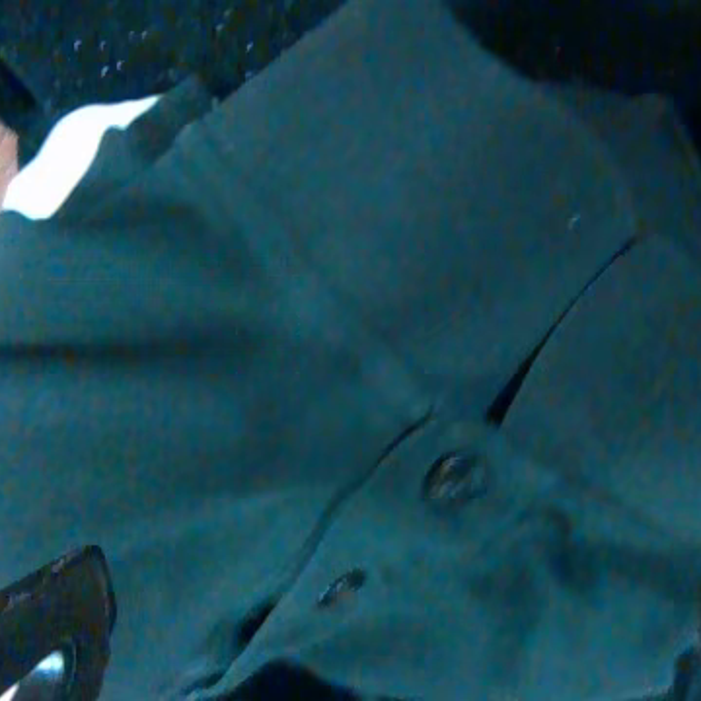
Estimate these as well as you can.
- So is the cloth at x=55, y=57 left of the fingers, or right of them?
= left
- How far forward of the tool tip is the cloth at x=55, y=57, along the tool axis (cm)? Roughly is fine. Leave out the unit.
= 19
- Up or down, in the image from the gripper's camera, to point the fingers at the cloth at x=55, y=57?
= up
